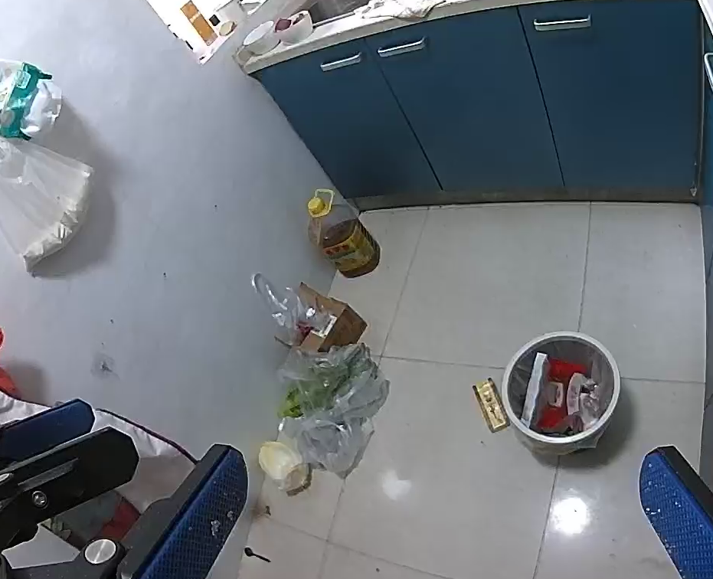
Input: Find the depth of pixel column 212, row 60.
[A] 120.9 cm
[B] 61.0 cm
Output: A
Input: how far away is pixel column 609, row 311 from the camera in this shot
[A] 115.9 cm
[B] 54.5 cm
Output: A
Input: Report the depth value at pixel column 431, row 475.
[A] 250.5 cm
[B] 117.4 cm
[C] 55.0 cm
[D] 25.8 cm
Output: B
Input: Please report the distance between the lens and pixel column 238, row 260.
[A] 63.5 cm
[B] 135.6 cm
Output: B
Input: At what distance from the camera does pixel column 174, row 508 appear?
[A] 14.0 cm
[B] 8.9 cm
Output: B
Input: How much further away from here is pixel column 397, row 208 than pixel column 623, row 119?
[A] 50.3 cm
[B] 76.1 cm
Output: B
